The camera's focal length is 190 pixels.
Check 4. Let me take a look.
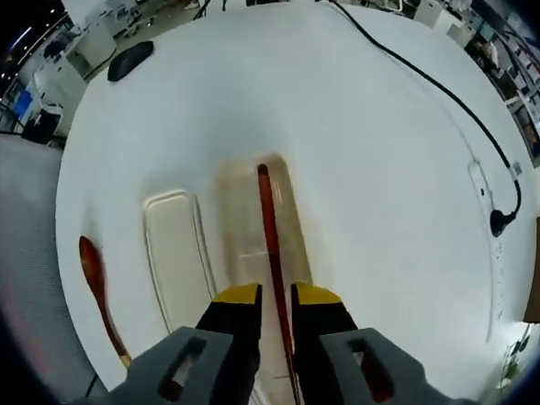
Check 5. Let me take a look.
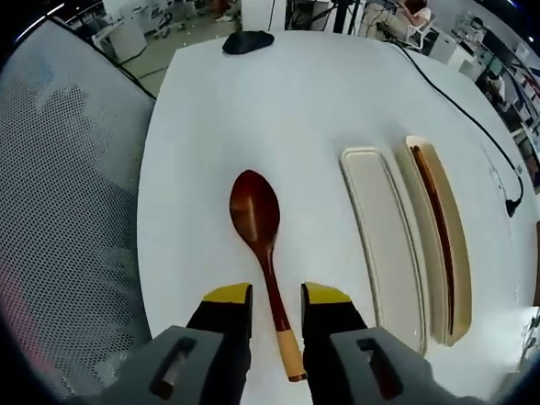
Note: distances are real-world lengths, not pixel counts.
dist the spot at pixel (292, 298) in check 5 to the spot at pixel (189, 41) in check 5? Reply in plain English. As the crow flies, the spot at pixel (292, 298) in check 5 to the spot at pixel (189, 41) in check 5 is 316.4 centimetres.
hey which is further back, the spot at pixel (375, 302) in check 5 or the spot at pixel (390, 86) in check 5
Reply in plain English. Of the spot at pixel (375, 302) in check 5 and the spot at pixel (390, 86) in check 5, the more distant from the viewpoint is the spot at pixel (390, 86) in check 5.
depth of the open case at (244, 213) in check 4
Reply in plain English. In camera coordinates, the open case at (244, 213) in check 4 has a depth of 14.2 centimetres.
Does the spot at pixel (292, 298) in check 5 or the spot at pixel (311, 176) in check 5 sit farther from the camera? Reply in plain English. Of the two, the spot at pixel (292, 298) in check 5 and the spot at pixel (311, 176) in check 5, the farther is the spot at pixel (311, 176) in check 5.
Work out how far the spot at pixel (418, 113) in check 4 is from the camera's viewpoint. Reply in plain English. Relative to the camera, the spot at pixel (418, 113) in check 4 sits at a depth of 16.3 centimetres.
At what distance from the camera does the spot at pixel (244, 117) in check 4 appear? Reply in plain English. The picture puts the spot at pixel (244, 117) in check 4 at a depth of 16.5 centimetres.
